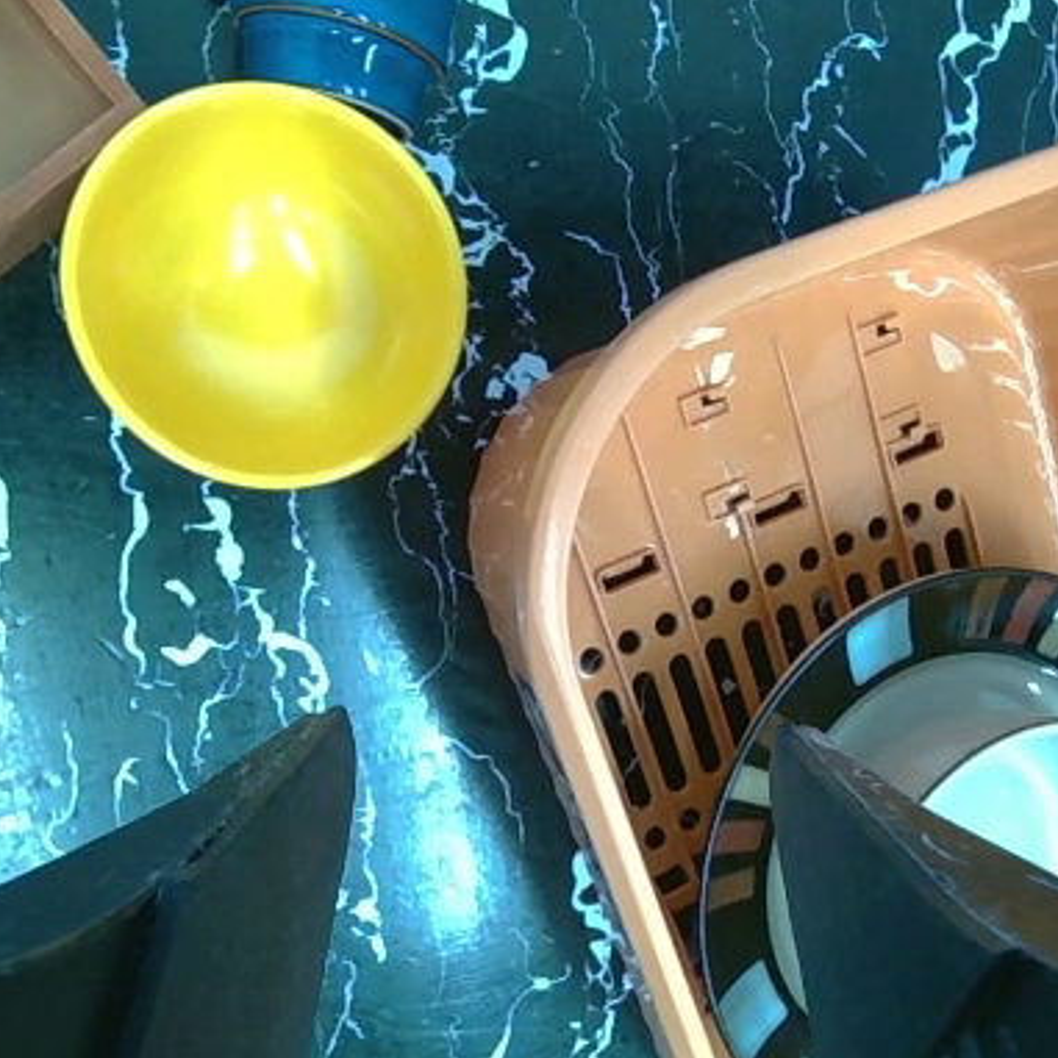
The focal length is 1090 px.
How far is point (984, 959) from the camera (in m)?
0.07
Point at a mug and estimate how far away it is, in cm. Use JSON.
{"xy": [340, 9], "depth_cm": 29.5}
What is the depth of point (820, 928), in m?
0.12
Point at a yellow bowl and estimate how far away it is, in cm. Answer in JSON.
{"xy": [259, 254], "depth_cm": 33.0}
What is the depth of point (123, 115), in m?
0.29
